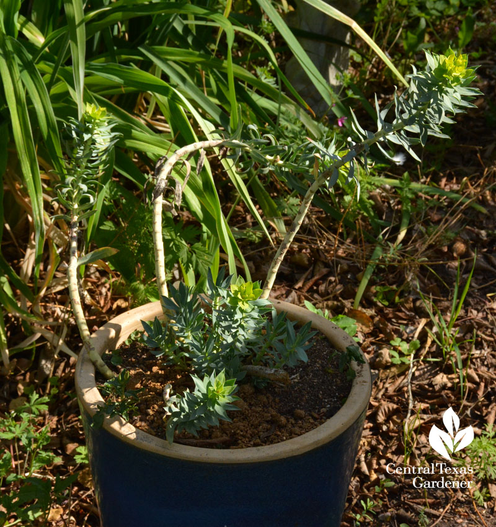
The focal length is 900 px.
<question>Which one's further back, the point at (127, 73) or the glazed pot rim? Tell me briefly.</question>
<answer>The point at (127, 73), by depth.</answer>
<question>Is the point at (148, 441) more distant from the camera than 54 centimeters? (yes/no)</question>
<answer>yes</answer>
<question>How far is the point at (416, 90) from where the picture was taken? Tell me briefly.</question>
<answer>About 102.9 centimeters from the camera.</answer>
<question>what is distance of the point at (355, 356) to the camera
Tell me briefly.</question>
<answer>Roughly 119.4 centimeters.</answer>
